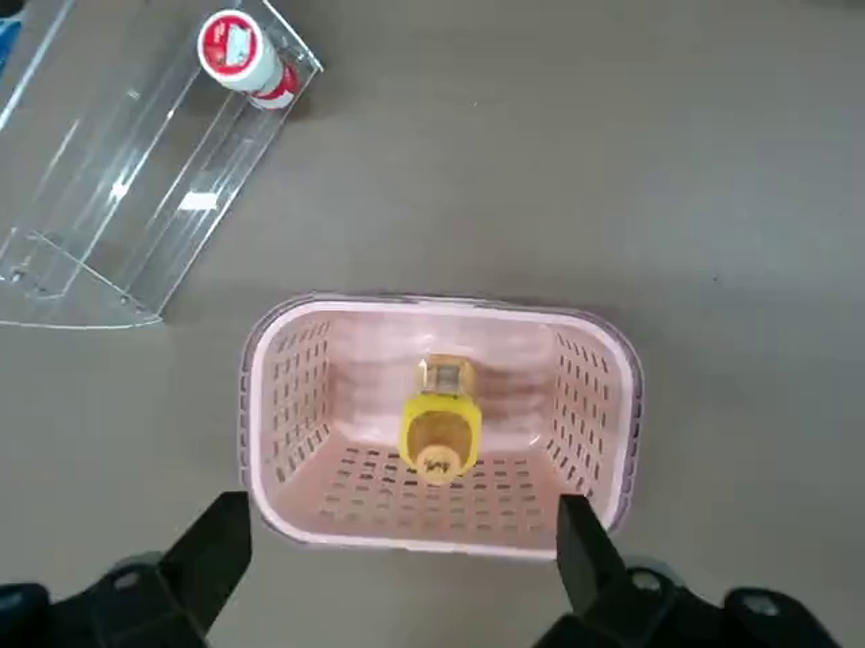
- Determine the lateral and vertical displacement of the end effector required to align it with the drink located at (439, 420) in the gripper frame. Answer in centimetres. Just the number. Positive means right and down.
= (0.8, 4.1)
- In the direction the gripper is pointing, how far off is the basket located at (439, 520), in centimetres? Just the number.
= 27.3
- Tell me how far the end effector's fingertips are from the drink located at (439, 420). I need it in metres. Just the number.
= 0.222
